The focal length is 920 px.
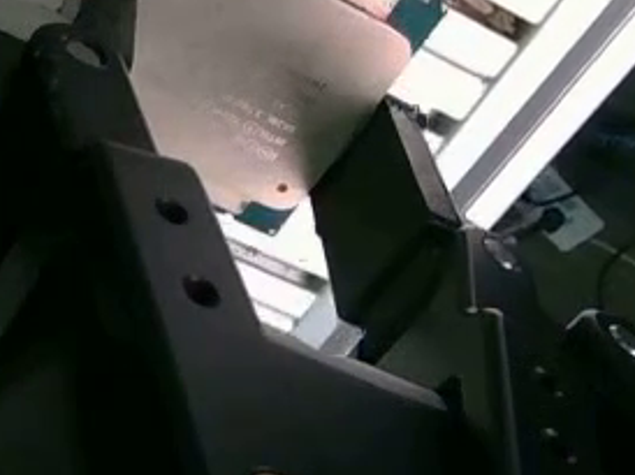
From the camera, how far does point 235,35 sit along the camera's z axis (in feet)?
0.453

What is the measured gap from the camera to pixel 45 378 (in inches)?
2.95

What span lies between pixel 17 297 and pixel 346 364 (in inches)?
1.33

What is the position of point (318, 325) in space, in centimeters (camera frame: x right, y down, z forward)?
(-0.1, 3.3, 36.7)

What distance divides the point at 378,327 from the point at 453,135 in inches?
7.73

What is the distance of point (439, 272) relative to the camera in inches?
5.01

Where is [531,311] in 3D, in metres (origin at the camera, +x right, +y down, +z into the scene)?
(0.025, 0.008, 0.116)

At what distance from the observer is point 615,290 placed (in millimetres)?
1502

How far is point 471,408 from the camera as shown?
0.097 meters

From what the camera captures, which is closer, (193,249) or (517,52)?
(193,249)

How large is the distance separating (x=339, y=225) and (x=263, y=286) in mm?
203

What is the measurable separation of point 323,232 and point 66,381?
82 mm

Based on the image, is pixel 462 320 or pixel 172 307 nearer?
pixel 172 307

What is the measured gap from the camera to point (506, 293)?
4.62 inches

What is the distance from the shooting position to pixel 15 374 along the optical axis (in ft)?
0.242

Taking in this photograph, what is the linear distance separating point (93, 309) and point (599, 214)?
1.362 meters

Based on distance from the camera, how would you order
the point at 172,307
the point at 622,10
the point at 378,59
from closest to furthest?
the point at 172,307
the point at 378,59
the point at 622,10

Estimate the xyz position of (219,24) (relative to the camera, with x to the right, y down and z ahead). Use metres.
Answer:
(-0.015, -0.032, 0.137)

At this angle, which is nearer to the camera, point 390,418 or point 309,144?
point 390,418

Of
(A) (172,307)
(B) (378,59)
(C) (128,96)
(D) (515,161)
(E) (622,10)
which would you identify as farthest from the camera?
(D) (515,161)

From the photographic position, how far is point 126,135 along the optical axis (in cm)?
9.6

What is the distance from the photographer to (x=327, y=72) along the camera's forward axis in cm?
14.4
